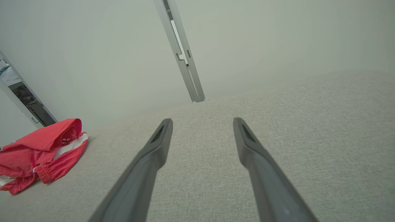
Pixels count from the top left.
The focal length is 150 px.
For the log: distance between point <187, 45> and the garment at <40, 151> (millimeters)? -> 624 millimeters
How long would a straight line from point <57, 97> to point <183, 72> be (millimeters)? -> 815 millimeters
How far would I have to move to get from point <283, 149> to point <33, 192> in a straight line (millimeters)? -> 567 millimeters
